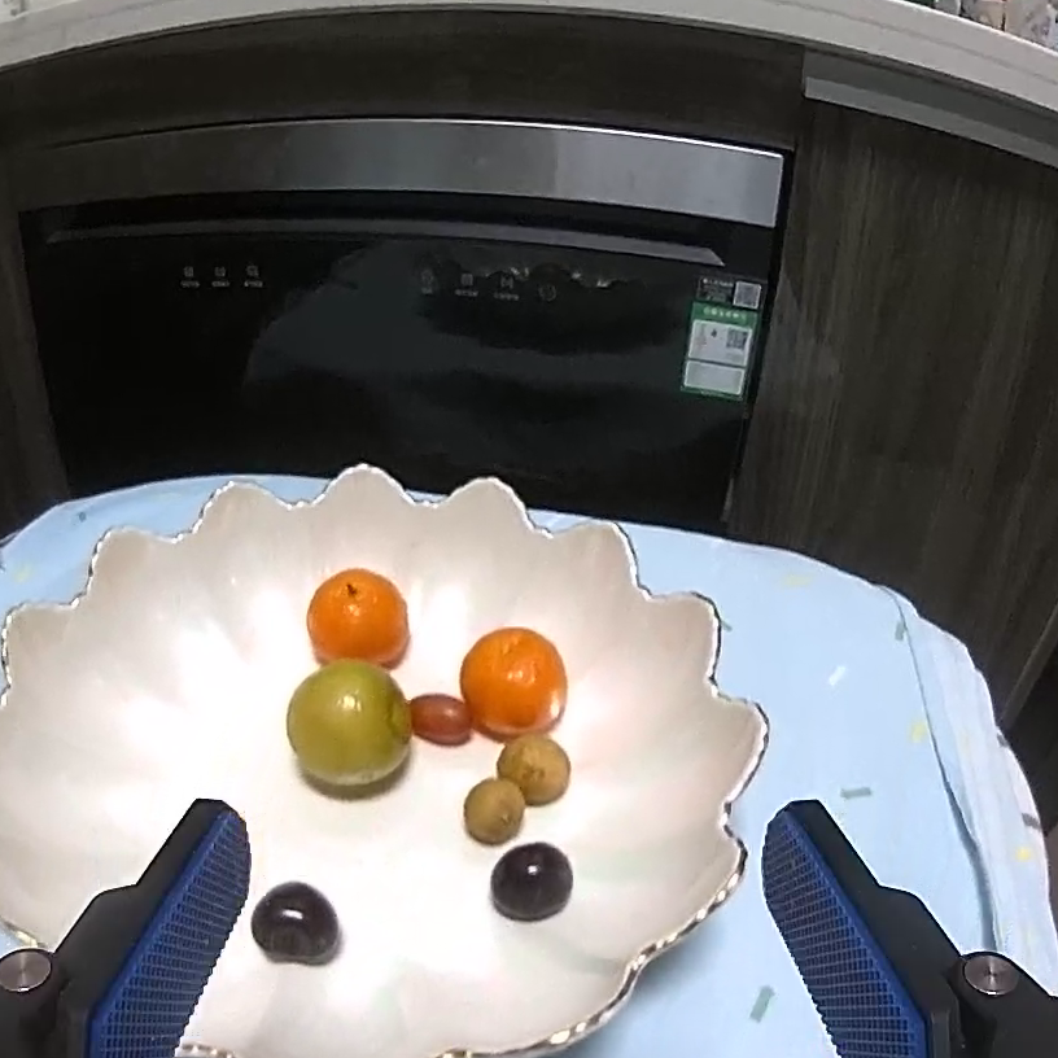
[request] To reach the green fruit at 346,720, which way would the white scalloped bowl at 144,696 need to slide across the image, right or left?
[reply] Right
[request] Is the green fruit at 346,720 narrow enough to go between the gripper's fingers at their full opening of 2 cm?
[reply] No
